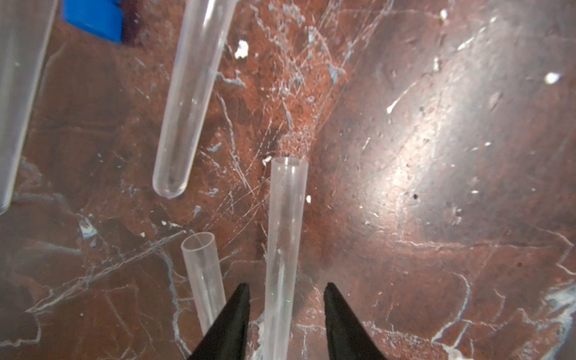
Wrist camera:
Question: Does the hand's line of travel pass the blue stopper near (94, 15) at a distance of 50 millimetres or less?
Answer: no

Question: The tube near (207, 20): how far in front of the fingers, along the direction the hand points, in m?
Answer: 0.030 metres

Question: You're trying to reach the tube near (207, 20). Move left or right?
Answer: left

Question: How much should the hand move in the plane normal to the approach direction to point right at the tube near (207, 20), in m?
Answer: left: 0.030 metres, up: 0.103 metres

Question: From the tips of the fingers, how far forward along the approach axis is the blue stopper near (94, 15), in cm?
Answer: 2.3 centimetres

